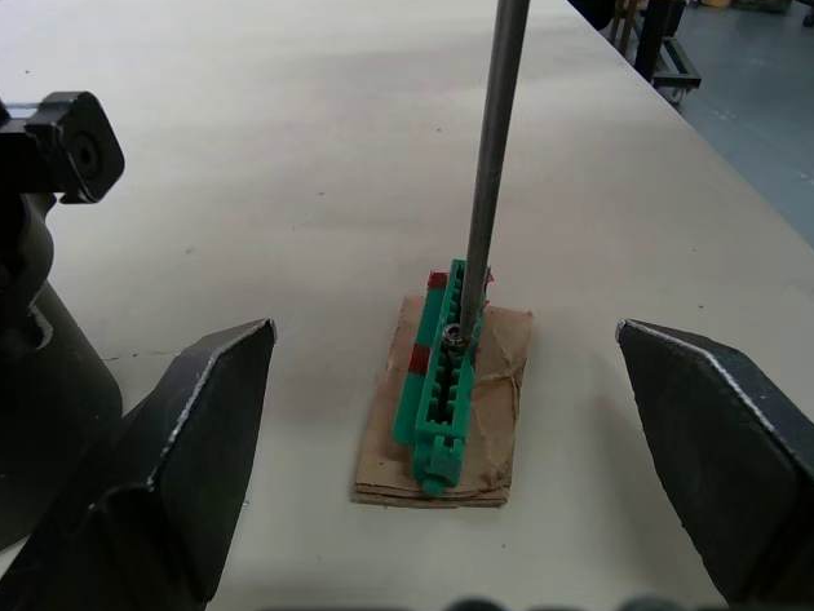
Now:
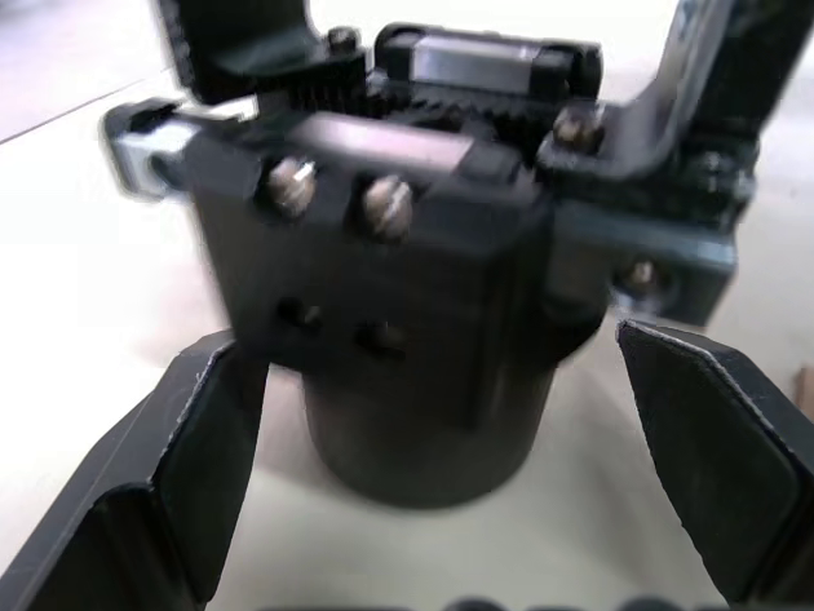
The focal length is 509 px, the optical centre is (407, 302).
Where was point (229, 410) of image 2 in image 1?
on the gripper
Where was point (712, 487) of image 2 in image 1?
on the gripper
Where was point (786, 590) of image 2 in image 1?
on the gripper
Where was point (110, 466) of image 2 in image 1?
on the gripper
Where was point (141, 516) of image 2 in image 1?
on the gripper
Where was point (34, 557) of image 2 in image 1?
on the gripper
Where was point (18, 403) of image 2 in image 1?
out of view
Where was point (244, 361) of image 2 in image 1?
on the gripper
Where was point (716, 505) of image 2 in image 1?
on the gripper
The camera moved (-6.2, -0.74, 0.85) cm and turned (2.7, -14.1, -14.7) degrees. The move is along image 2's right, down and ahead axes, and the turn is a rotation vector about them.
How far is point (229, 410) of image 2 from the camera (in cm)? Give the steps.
Match in image 1: it moves with the camera, so can't triangulate
Depth ≈ 7.4 cm
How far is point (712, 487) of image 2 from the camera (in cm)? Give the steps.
Match in image 1: it moves with the camera, so can't triangulate
Depth ≈ 6.9 cm
